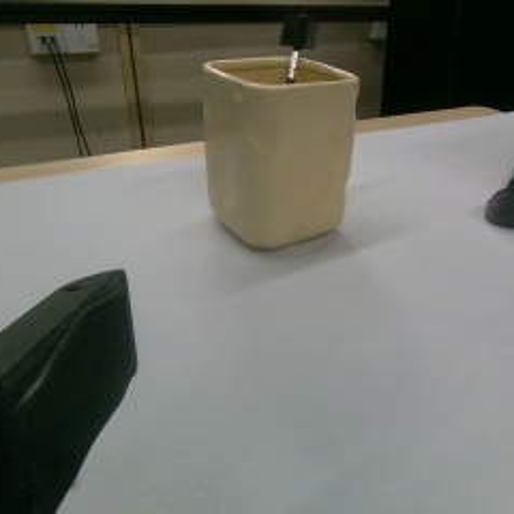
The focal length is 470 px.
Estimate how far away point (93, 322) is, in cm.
7.5
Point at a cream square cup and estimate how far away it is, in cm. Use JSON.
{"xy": [279, 150], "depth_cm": 27.1}
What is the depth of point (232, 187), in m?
0.30
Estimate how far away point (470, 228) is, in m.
0.36
